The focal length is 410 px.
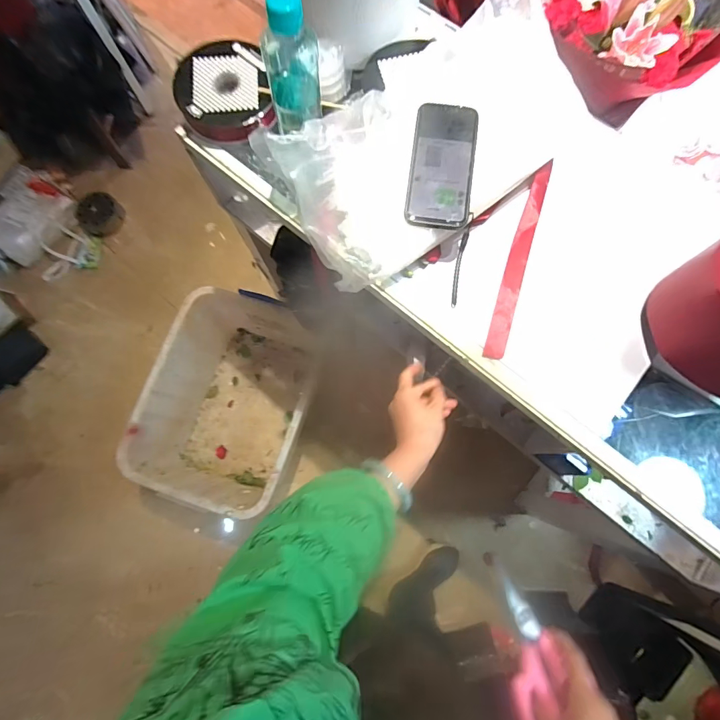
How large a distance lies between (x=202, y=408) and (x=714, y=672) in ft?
4.871

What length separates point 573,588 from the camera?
1200mm

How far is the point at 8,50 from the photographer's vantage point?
1.215 m

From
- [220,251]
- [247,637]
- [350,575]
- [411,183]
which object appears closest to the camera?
[247,637]

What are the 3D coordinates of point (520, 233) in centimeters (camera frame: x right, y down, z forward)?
(21.4, -16.8, 54.1)

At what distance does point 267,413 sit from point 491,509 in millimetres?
745

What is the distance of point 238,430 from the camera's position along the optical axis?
1.269 meters

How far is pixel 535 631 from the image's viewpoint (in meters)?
0.446

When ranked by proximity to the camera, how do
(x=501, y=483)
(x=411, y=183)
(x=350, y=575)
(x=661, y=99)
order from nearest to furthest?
(x=350, y=575), (x=411, y=183), (x=661, y=99), (x=501, y=483)

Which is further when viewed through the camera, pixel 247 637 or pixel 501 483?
pixel 501 483

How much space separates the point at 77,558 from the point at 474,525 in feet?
4.142

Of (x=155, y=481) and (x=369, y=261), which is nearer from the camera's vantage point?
(x=369, y=261)

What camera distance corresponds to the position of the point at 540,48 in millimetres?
518

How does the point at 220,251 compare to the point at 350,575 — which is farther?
the point at 220,251

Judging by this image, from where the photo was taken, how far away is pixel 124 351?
1.345 meters

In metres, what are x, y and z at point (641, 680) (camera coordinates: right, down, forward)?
(0.675, 0.768, 0.976)

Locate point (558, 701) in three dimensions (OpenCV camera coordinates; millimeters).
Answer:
(203, 350, 417)

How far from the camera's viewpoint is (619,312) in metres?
0.548

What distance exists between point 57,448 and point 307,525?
1.300 m

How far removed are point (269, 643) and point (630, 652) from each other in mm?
1172

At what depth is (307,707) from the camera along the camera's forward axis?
205 millimetres

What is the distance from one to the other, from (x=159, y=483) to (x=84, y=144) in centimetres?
134.1

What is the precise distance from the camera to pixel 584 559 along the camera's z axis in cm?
120.3
